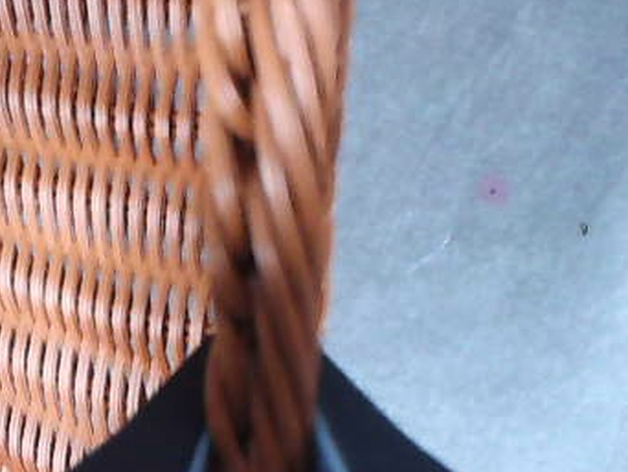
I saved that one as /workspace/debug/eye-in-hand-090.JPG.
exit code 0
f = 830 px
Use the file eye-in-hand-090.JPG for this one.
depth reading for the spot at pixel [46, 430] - 19.3 cm
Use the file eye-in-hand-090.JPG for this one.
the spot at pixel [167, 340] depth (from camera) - 17.4 cm
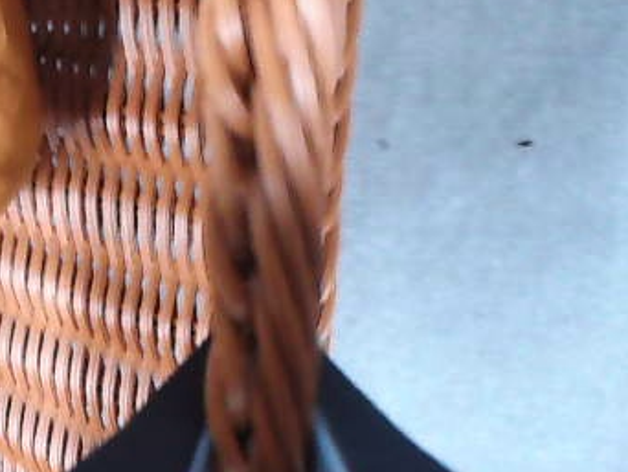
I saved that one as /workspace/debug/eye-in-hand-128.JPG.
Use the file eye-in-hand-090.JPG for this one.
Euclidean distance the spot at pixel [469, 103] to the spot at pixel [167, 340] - 19.6 cm
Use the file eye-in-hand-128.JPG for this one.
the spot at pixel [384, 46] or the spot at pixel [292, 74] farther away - The spot at pixel [384, 46]
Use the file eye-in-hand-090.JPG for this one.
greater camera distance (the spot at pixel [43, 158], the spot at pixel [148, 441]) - The spot at pixel [43, 158]
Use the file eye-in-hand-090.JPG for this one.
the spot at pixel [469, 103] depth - 32.9 cm
